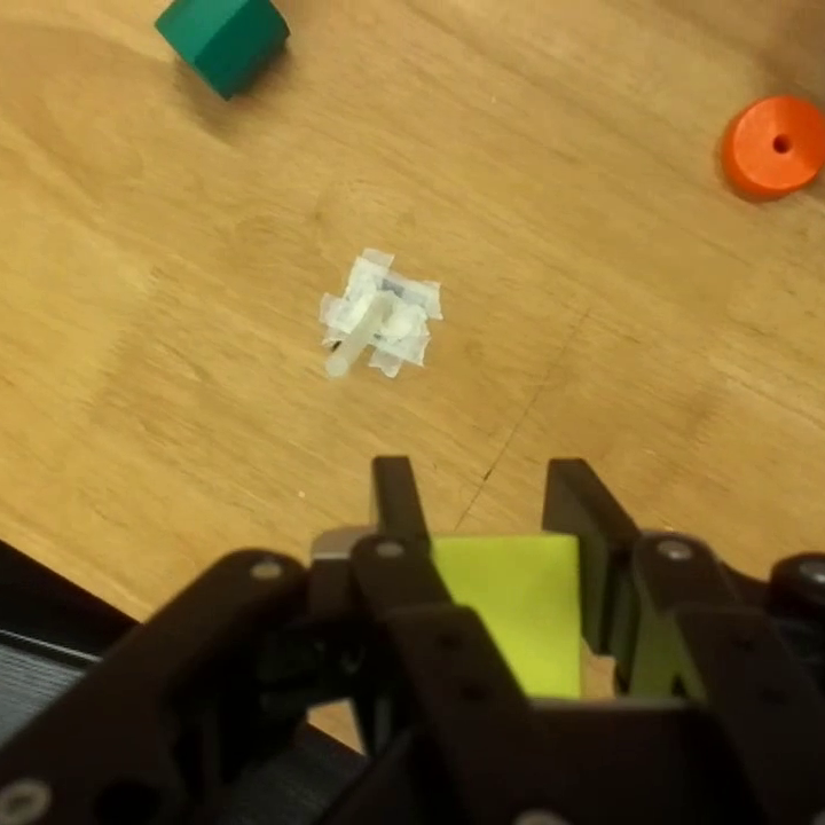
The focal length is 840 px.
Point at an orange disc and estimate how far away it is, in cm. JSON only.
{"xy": [778, 139], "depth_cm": 32.7}
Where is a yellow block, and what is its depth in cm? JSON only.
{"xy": [509, 574], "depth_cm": 14.5}
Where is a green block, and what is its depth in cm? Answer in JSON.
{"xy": [224, 36], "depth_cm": 31.6}
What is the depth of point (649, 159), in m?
0.339
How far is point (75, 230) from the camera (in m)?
0.366
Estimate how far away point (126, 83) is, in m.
0.357
